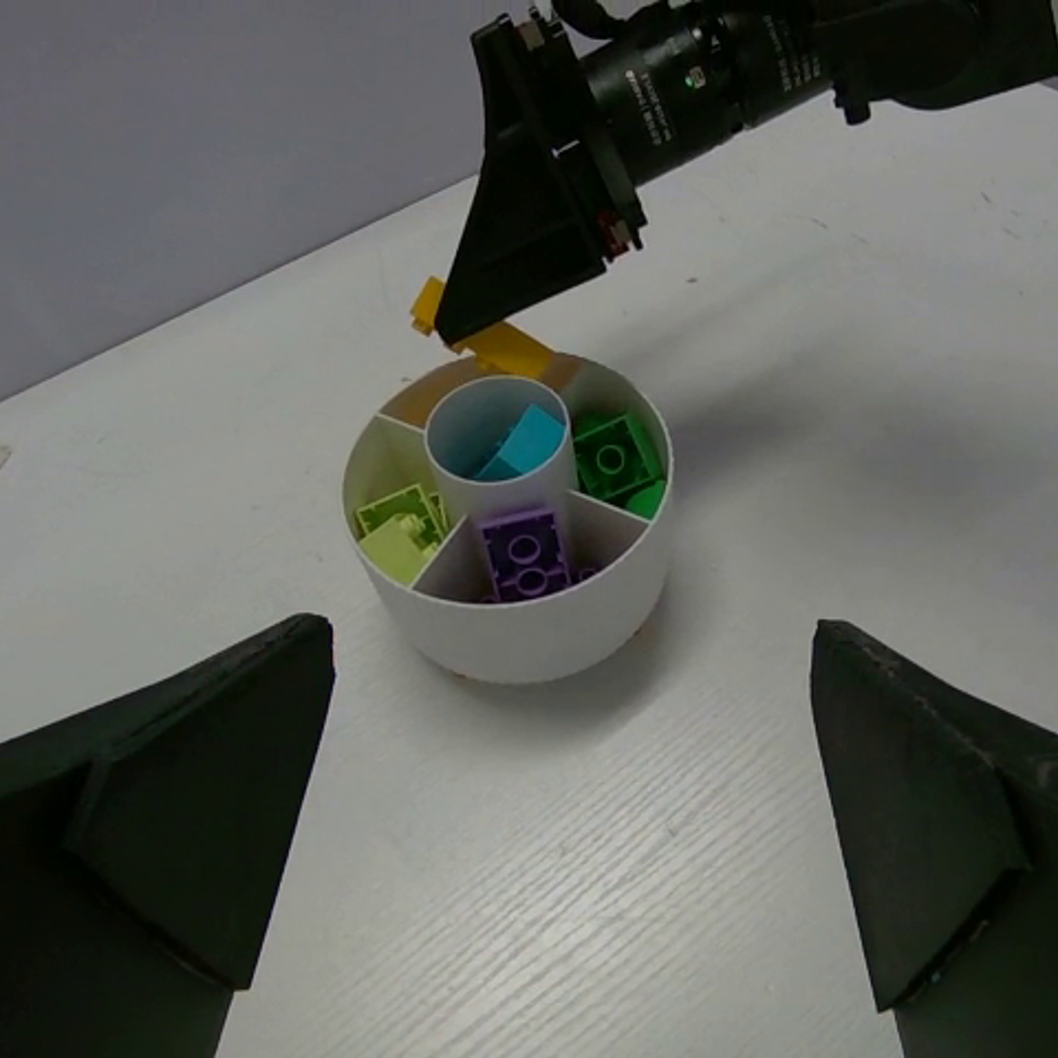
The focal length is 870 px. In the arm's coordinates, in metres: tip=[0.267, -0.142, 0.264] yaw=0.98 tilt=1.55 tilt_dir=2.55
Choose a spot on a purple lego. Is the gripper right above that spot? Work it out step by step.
Purple lego: at (523, 549)
Going straight down, the gripper lands at: (627, 965)
Offset right in the picture: about -0.038 m
Offset up in the picture: about 0.141 m
Picture right, in the arm's axes = (cos(yaw), sin(yaw)) = (cos(0.98), sin(0.98)) = (0.557, 0.830)
Picture up, in the arm's axes = (-sin(yaw), cos(yaw)) = (-0.830, 0.557)
Move = offset right * picture right + offset up * picture up = -0.038 * (0.557, 0.830) + 0.141 * (-0.830, 0.557) = (-0.138, 0.047) m
Goal = tip + move = (0.267, -0.142) + (-0.138, 0.047) = (0.129, -0.095) m
Distance to move = sqrt((-0.138)^2 + 0.047^2) = 0.146 m
Lined up (within 0.02 m)? 0.146 >= 0.02, so no
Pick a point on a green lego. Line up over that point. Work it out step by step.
Green lego: at (618, 461)
Going straight down, the gripper lands at: (627, 965)
Offset right in the picture: about 0.002 m
Offset up in the picture: about 0.202 m
Picture right, in the arm's axes = (cos(yaw), sin(yaw)) = (cos(0.98), sin(0.98)) = (0.557, 0.830)
Picture up, in the arm's axes = (-sin(yaw), cos(yaw)) = (-0.830, 0.557)
Move = offset right * picture right + offset up * picture up = 0.002 * (0.557, 0.830) + 0.202 * (-0.830, 0.557) = (-0.167, 0.114) m
Goal = tip + move = (0.267, -0.142) + (-0.167, 0.114) = (0.100, -0.028) m
Distance to move = sqrt((-0.167)^2 + 0.114^2) = 0.202 m
Lined up to begin with (within 0.02 m)? 0.202 >= 0.02, so no
